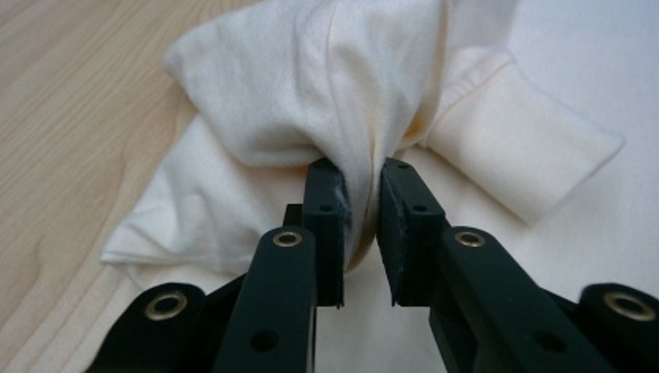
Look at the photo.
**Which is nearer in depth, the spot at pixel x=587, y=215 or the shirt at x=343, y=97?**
The shirt at x=343, y=97

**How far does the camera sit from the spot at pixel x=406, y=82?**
Around 11.5 centimeters

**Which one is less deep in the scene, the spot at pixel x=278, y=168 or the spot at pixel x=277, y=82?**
The spot at pixel x=277, y=82

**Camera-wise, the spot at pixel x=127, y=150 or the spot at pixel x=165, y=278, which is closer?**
The spot at pixel x=165, y=278

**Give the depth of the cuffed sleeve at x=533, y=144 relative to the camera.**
Around 11.8 centimeters

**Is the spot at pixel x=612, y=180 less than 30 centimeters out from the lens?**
Yes

